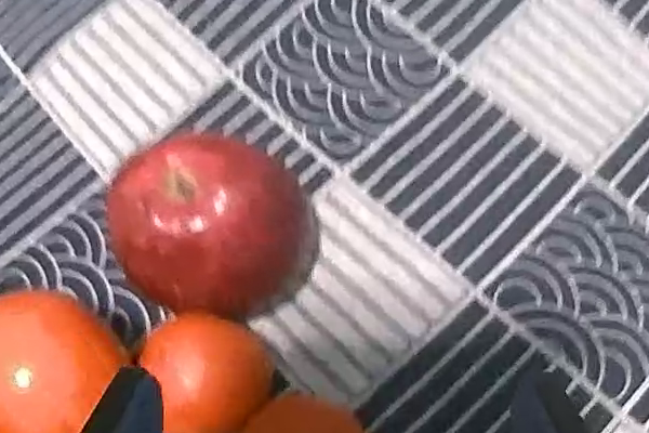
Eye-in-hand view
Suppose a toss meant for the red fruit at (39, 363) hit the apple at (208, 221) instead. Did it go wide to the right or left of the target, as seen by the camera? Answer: right
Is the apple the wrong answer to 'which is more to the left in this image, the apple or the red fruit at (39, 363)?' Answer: yes
